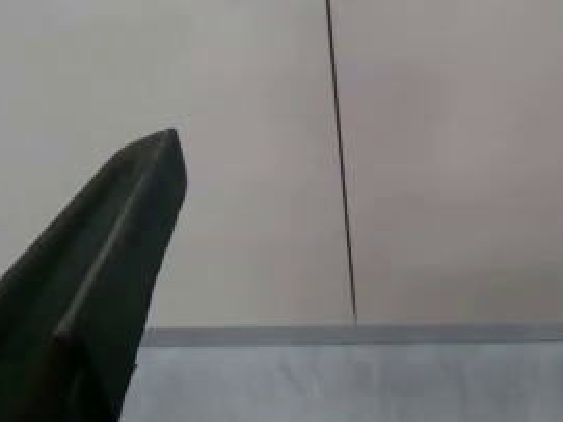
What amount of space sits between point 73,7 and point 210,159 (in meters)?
0.153

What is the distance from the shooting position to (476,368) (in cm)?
76.1

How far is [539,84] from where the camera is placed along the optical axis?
18.78 inches

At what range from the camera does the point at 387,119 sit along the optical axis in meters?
0.514

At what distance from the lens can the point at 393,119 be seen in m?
0.514

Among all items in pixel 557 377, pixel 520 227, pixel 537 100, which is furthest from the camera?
pixel 557 377

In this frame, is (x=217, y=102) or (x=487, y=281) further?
(x=487, y=281)

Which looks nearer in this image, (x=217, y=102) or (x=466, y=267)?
(x=217, y=102)

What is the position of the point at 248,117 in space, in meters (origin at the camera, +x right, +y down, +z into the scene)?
(-0.024, -0.072, 0.528)

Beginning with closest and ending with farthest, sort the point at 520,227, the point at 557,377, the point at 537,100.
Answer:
the point at 537,100
the point at 520,227
the point at 557,377

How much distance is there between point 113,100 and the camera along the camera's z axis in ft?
1.745

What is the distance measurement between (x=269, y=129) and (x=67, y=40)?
156mm

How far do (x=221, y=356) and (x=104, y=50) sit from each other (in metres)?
0.435

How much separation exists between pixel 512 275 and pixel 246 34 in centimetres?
34.5

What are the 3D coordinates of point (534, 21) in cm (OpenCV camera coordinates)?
(17.5, -13.2, 44.3)

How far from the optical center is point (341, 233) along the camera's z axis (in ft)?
1.995

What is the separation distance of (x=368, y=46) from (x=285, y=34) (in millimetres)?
59

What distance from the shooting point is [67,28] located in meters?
0.493

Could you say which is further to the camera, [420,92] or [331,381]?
[331,381]

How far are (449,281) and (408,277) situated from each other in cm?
4.2

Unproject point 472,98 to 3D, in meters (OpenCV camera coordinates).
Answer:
(0.145, -0.085, 0.494)

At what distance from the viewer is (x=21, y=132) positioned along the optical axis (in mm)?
565

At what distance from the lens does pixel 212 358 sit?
0.825 m
